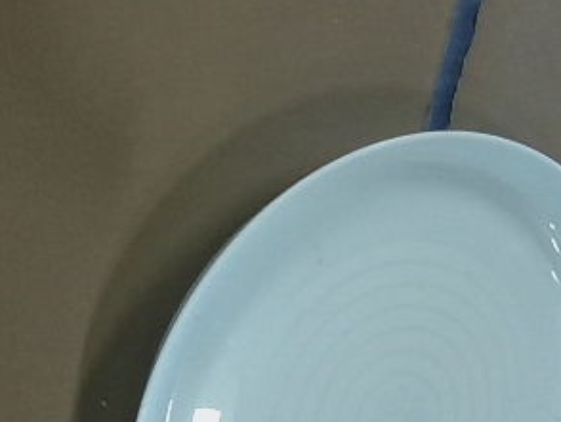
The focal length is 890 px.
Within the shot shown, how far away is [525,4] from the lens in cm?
28.3

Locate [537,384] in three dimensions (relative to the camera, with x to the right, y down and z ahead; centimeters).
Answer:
(8.8, 6.0, 30.6)

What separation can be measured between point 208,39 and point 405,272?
0.094 m

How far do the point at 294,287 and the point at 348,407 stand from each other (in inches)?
1.73

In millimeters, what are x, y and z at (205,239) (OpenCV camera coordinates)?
(-21, 8, 244)

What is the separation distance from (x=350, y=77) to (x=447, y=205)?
0.168 ft

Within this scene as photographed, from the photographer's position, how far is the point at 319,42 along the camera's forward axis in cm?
25.1

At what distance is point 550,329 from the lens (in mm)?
305

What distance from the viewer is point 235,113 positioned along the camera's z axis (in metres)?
0.242

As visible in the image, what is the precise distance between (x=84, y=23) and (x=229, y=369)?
101mm

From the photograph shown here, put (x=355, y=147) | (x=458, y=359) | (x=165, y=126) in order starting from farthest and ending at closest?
(x=458, y=359) → (x=355, y=147) → (x=165, y=126)

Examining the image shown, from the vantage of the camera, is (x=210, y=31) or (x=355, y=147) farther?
(x=355, y=147)

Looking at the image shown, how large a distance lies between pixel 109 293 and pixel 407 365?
0.099 m

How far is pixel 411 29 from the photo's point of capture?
0.867 ft

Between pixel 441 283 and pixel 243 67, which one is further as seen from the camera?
pixel 441 283

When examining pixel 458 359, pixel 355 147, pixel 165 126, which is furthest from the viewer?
pixel 458 359

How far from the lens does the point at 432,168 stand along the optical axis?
0.857 ft

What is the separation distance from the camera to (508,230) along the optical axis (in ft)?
0.940

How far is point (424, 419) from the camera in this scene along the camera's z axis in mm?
285

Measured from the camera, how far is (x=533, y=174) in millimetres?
275

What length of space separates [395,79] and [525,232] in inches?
2.75

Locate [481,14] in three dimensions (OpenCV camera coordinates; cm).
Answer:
(6.3, -6.2, 27.5)
